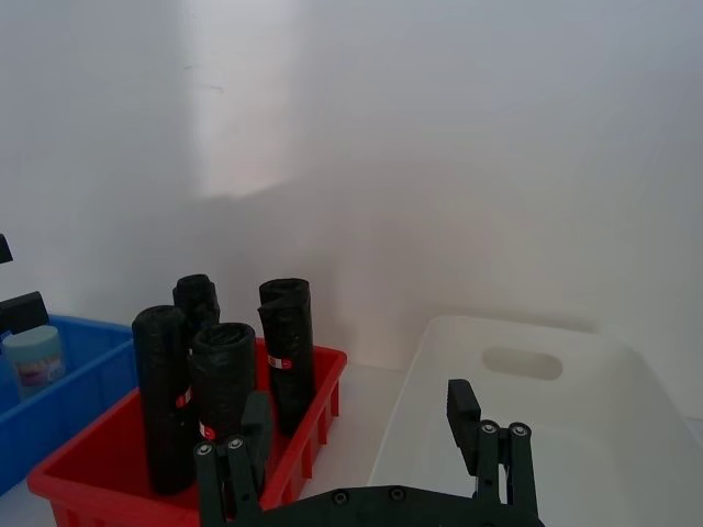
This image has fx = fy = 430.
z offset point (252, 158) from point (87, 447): 20.6 cm.
